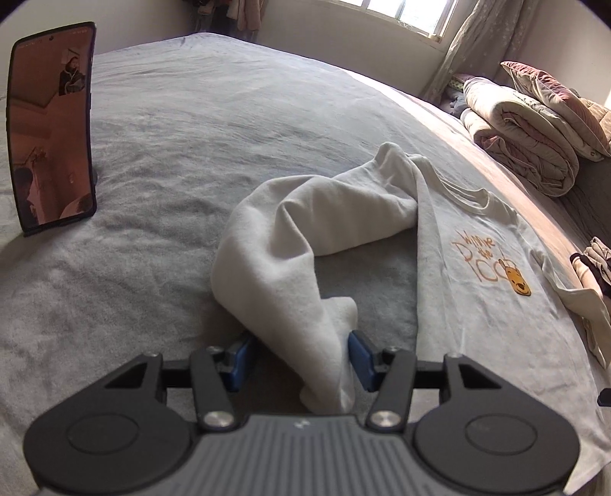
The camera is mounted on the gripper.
| range to the grey bed cover located at x=183, y=130 (m) | 0.303 |
| range to point x=440, y=162 (m) | 0.503 |
| measured depth of point x=231, y=243 (m) | 0.149 |
| straight-line distance point x=298, y=51 to the grey bed cover located at x=183, y=130 (m) | 2.334 |
| distance to point x=410, y=48 minus distance to point x=390, y=266 (m) | 1.487 |
| point x=107, y=356 depth from viewpoint (m) | 0.124 |
| which farther point x=298, y=51 or point x=241, y=113 | point x=298, y=51 |
